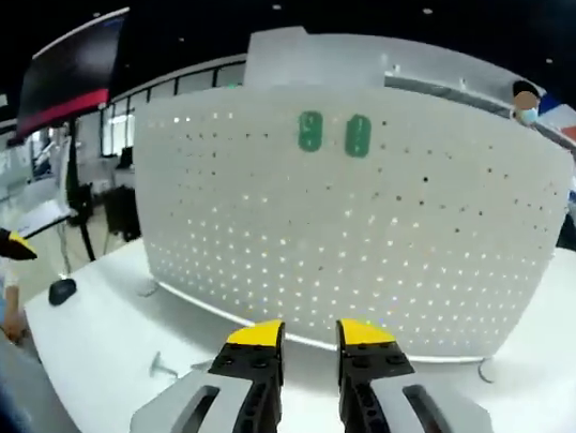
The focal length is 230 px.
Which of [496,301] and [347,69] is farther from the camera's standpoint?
[347,69]

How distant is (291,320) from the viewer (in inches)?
12.66

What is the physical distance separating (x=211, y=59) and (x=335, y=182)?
426.0 centimetres

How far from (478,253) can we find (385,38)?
2.951 metres

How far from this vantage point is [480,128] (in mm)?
160

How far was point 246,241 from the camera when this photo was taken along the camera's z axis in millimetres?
302

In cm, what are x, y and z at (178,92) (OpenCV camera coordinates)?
(-226.4, -244.1, 367.6)

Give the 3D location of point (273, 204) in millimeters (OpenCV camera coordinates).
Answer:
(-17, -15, 270)

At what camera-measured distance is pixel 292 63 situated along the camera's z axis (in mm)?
2356

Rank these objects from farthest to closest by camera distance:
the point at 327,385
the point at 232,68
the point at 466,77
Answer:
the point at 232,68
the point at 466,77
the point at 327,385

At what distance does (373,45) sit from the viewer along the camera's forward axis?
201.5 centimetres

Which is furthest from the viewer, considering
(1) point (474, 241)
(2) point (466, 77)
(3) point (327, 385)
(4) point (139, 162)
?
(2) point (466, 77)

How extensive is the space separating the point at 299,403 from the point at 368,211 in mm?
260

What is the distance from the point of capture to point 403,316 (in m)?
0.256

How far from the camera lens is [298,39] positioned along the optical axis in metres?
2.222

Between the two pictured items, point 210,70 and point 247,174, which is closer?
point 247,174

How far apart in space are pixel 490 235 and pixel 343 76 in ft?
8.911

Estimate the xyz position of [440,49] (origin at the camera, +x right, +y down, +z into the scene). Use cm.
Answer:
(178.1, -204.8, 171.0)

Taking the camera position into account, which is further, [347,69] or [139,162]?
[347,69]

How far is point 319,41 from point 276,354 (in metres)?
3.096

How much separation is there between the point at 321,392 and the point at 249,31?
3505 mm

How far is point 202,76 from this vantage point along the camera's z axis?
3.426m

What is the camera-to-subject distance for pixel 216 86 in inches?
133.72
